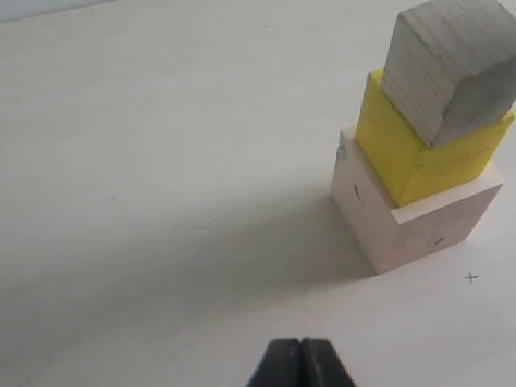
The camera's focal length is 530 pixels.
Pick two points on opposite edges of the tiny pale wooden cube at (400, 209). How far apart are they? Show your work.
Physical size ≈ 10.7 cm
Opposite edges: (332, 191), (471, 228)
Size in pixels = √((471 - 332)² + (228 - 191)²) = 144 px
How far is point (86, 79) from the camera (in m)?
0.480
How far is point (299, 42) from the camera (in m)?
0.512
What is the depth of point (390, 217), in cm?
33.5
